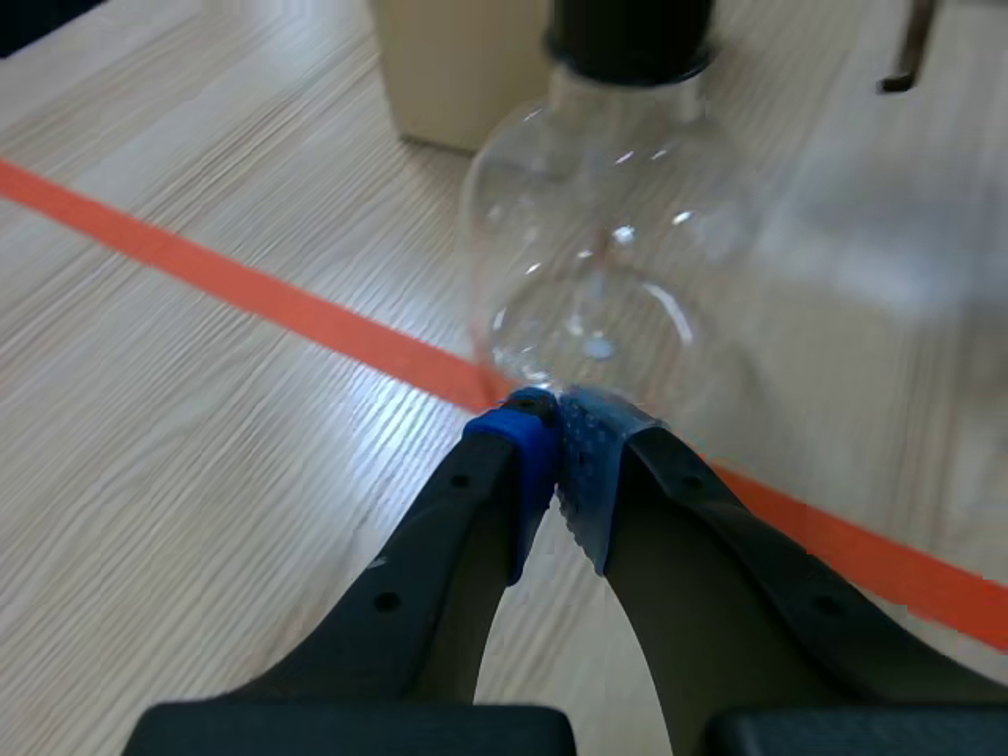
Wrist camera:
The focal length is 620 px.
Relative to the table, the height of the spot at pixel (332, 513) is 0.0 cm.
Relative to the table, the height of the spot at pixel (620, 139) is 9.7 cm.
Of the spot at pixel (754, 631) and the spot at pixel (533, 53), the spot at pixel (754, 631) is higher.
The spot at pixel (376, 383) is 0.0 cm above the table.
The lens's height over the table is 19.2 cm.
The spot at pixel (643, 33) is 12.3 cm above the table.
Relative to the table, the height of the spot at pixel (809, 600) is 11.6 cm.
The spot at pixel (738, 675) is 10.4 cm above the table.
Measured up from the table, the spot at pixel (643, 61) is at 11.8 cm.
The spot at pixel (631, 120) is 10.3 cm above the table.
